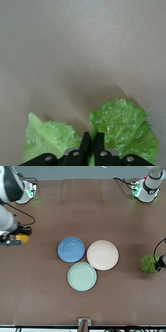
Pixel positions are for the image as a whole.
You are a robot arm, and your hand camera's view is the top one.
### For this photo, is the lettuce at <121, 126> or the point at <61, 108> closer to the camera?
The lettuce at <121, 126>

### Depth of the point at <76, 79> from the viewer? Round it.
20 centimetres

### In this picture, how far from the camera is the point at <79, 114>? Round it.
20 centimetres

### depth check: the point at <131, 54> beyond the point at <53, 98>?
Nope

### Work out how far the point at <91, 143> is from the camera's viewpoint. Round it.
15 centimetres

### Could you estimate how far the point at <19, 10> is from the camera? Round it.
20 centimetres

